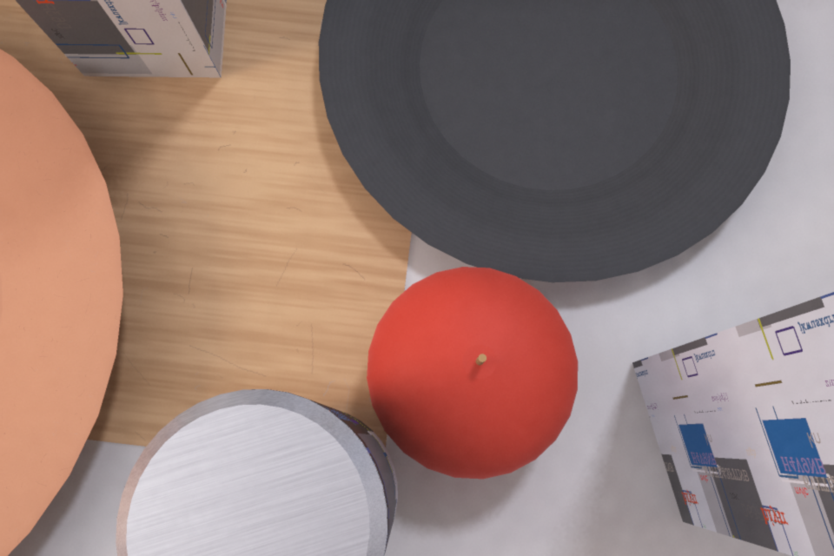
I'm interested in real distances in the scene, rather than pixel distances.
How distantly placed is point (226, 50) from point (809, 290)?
27.3cm

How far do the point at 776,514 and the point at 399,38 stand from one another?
0.235 metres

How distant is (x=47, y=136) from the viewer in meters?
0.310

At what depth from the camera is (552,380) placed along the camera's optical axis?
24.6 centimetres

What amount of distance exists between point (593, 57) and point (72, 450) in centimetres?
26.7

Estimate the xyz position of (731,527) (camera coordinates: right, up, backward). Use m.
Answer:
(0.104, -0.083, -0.250)

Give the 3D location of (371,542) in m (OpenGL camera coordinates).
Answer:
(-0.011, -0.063, -0.180)

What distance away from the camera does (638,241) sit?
0.306m

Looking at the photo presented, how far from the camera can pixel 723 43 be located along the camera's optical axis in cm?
32.8

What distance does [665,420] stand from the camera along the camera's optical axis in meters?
0.287

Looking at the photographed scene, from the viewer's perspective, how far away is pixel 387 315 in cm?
26.5

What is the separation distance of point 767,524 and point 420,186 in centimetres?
17.5

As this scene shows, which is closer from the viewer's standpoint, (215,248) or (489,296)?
(489,296)

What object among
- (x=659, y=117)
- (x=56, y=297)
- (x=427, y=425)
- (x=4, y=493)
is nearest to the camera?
(x=427, y=425)

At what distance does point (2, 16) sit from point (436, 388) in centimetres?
26.7

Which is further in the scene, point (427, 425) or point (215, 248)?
point (215, 248)

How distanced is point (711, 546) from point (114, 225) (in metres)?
0.267

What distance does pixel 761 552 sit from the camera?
0.971 ft

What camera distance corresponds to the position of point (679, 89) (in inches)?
13.03

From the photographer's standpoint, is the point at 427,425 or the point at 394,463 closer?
the point at 427,425

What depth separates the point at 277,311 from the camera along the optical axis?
315mm

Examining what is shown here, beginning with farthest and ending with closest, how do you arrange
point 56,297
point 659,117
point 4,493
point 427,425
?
point 659,117 → point 56,297 → point 4,493 → point 427,425

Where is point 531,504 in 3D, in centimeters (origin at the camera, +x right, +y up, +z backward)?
(4.5, -9.0, -29.9)
